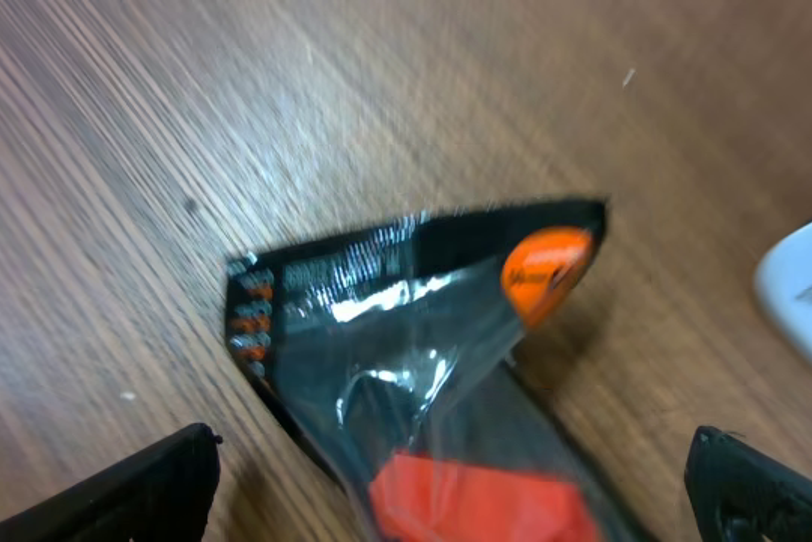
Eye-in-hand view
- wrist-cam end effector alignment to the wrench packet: 0.012 m left; 0.028 m up.
